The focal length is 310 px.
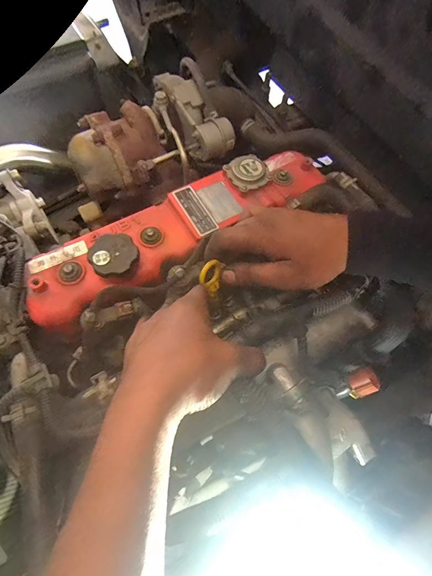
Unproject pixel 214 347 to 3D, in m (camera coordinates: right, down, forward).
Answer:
(-0.001, 0.048, 0.253)

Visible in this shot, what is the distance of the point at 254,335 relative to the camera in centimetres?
30.1

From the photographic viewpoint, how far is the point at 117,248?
14.17 inches

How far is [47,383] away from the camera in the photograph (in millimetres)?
308

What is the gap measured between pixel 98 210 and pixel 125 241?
20.9 cm

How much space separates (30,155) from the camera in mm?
566

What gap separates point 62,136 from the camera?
0.66m

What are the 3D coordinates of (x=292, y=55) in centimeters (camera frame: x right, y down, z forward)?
(17.5, -53.2, 72.1)

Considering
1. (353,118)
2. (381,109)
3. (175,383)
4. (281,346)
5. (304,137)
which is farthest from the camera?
(353,118)

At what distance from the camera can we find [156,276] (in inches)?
15.52

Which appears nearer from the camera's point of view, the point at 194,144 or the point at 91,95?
the point at 194,144

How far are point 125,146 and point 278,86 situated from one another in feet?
1.78

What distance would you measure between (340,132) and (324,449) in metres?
0.70

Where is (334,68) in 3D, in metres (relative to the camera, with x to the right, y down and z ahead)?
(0.246, -0.456, 0.653)

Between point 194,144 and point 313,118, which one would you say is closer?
point 194,144

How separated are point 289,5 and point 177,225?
2.022 ft

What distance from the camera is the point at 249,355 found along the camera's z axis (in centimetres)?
28.2

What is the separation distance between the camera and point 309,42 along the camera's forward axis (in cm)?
67.0

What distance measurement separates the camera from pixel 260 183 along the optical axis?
0.42 meters

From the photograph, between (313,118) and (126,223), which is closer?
(126,223)

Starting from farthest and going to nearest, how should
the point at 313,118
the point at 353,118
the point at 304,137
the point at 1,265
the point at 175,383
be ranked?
1. the point at 313,118
2. the point at 353,118
3. the point at 304,137
4. the point at 1,265
5. the point at 175,383

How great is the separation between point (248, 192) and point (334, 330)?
0.682 ft

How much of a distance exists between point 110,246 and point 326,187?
27.0 centimetres
